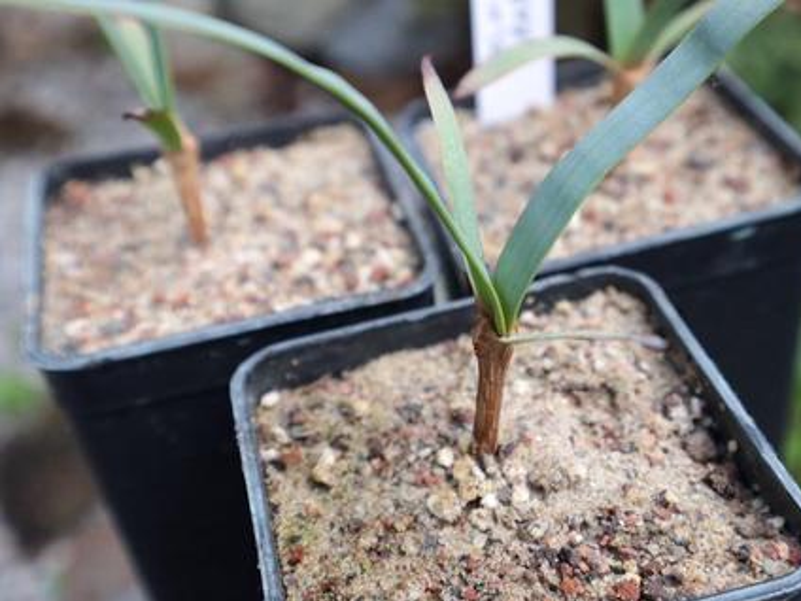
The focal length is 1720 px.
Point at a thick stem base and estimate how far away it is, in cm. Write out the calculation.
Location: (490, 384)
Opposite edges: (488, 454), (490, 322)
Span in the image = sqrt((490 - 488)**2 + (454 - 322)**2) = 132 px
True span ~ 2.4 cm
Distance from the camera = focal length * true span / span in the image = 1720 * 2.4 / 132 = 31.3 cm
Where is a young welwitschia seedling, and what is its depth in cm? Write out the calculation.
Location: (159, 108)
Opposite edges: (119, 16), (206, 239)
Span in the image = sqrt((206 - 119)**2 + (239 - 16)**2) = 239 px
True span ~ 5.2 cm
Distance from the camera = focal length * true span / span in the image = 1720 * 5.2 / 239 = 37.4 cm
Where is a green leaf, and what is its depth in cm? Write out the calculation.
Location: (460, 186)
Opposite edges: (427, 57), (499, 331)
Span in the image = sqrt((499 - 427)**2 + (331 - 57)**2) = 283 px
True span ~ 4.9 cm
Distance from the camera = focal length * true span / span in the image = 1720 * 4.9 / 283 = 29.8 cm
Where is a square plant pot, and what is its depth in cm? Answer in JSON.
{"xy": [718, 261], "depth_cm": 37.5}
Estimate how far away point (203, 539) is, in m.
0.374
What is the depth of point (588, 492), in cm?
30.8
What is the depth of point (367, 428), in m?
0.326
